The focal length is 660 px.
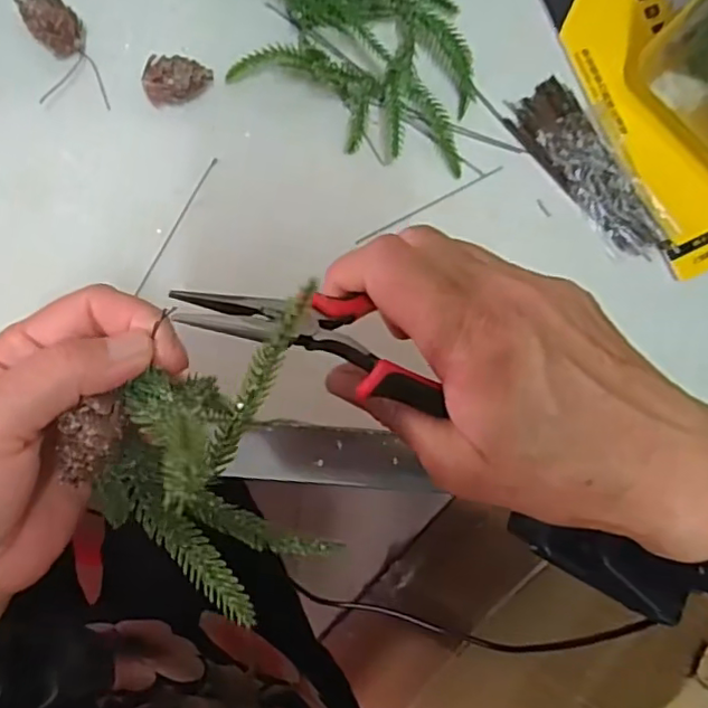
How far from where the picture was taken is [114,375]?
0.20m

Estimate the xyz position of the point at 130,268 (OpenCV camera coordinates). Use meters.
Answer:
(-0.118, -0.044, 0.330)

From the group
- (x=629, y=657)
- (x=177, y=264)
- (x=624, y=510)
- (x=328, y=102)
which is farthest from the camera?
(x=629, y=657)

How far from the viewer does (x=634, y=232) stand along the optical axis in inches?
16.73

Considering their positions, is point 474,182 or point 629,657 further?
point 629,657

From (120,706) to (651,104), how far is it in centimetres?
45.2

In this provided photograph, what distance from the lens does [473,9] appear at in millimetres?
426

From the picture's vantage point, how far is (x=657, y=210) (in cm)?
42.3

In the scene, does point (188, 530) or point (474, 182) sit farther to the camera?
point (474, 182)

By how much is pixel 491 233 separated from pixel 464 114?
69 millimetres

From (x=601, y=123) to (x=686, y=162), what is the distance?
6.0 centimetres

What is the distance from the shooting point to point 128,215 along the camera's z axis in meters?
0.34

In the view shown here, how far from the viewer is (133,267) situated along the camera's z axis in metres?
0.33

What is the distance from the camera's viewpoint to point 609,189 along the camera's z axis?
1.376 feet

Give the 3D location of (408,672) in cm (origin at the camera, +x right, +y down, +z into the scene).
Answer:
(6.4, 41.6, 85.6)

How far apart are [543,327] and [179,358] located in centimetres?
12.0

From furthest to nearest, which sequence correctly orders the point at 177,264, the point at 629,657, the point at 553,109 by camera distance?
the point at 629,657 → the point at 553,109 → the point at 177,264

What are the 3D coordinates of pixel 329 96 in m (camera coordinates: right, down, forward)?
(-0.018, -0.141, 0.381)

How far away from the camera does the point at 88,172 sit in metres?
0.33

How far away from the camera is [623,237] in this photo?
1.396ft

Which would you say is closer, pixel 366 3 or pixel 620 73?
pixel 366 3

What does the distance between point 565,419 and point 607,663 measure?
2.208 feet

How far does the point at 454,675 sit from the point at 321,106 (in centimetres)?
71.2
